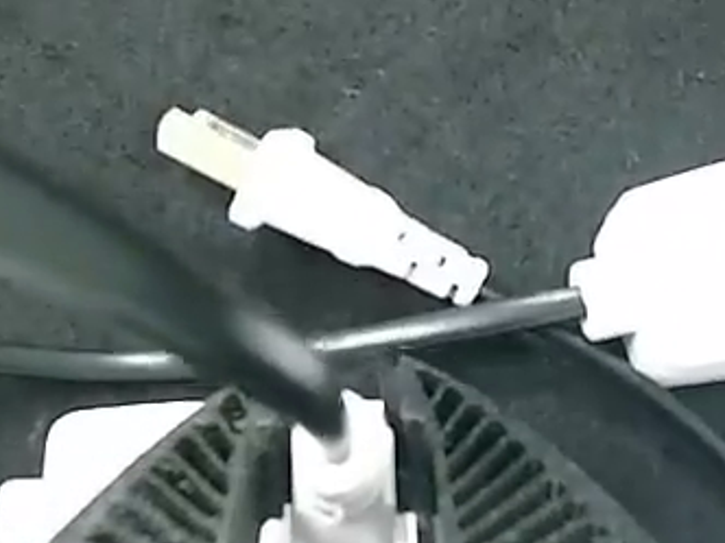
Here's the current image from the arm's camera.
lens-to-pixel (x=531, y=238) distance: 6 in
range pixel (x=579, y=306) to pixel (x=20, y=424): 3 in
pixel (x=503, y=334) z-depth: 6 in
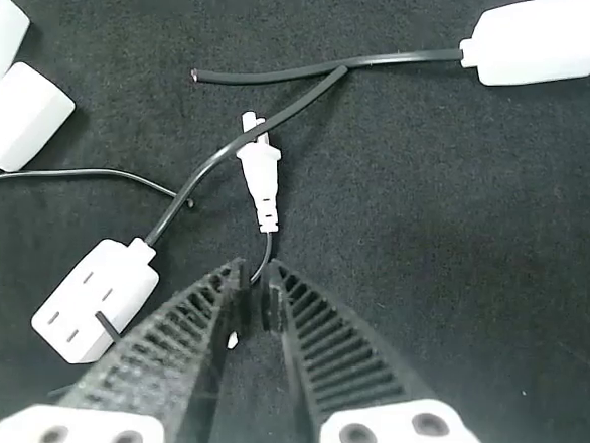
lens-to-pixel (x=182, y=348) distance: 4 in
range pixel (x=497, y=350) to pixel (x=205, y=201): 5 in
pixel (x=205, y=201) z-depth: 8 in
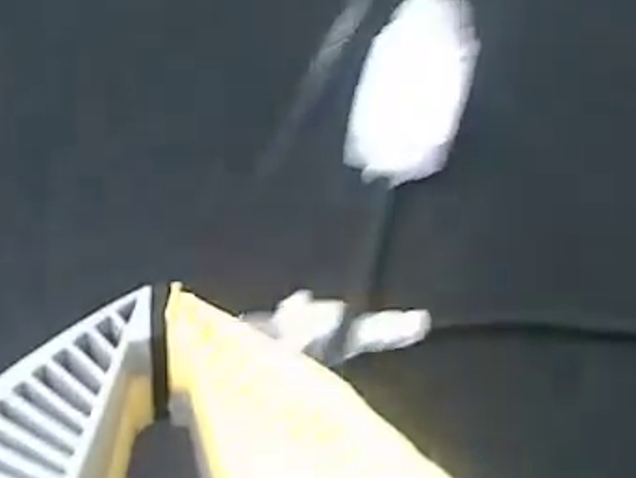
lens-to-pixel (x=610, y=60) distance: 12 in
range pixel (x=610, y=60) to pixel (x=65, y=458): 11 in
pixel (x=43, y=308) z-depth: 9 in
